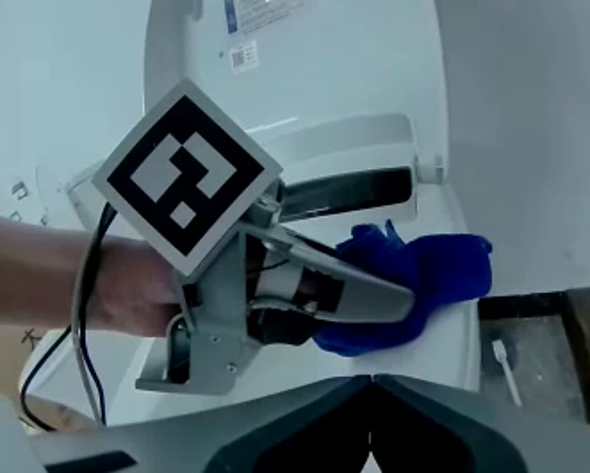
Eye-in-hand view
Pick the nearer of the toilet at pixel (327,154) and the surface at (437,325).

The surface at (437,325).

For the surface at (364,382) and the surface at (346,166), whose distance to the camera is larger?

The surface at (346,166).

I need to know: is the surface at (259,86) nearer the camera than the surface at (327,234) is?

No.

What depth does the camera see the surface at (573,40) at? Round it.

22 cm.

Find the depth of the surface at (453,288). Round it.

16 cm.

